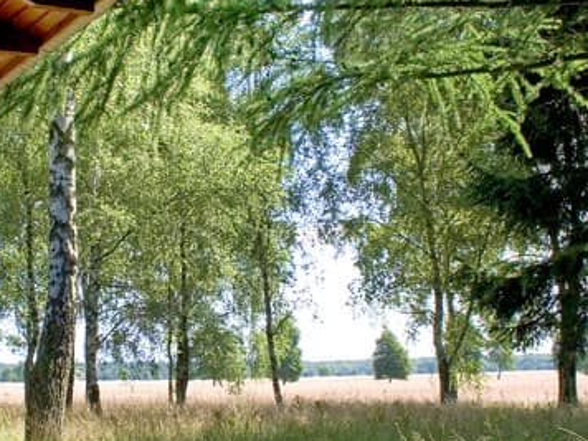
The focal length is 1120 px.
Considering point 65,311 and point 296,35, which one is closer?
point 296,35

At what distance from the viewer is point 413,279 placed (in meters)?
25.8

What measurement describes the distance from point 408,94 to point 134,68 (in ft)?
14.1

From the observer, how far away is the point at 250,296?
2802 cm

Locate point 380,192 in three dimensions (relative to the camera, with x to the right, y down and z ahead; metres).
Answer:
(1.85, -0.60, 24.64)

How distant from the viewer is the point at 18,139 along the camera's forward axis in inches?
826

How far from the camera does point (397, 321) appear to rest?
27109mm

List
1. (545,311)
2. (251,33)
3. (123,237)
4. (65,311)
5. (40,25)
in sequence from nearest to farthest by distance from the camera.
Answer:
(40,25), (251,33), (65,311), (545,311), (123,237)

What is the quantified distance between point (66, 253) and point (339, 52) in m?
5.30

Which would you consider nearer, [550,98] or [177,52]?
[177,52]

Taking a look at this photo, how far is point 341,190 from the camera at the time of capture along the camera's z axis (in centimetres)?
2542

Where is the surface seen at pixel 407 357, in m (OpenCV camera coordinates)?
(4.55, 5.58, 45.93)

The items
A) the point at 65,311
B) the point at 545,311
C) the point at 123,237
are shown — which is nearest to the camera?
the point at 65,311

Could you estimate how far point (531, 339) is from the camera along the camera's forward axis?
14156mm

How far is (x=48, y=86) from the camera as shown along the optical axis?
7.86 m

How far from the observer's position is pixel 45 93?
26.2 feet

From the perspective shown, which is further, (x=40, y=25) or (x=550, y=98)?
(x=550, y=98)

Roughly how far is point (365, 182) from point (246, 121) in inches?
708

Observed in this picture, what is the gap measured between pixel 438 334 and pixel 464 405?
28.2ft

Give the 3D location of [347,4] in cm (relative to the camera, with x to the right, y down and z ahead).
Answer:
(28, -117, 616)

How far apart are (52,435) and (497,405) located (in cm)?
655

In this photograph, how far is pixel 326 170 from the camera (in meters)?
25.3

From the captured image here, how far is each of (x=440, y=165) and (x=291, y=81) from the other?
16435 mm
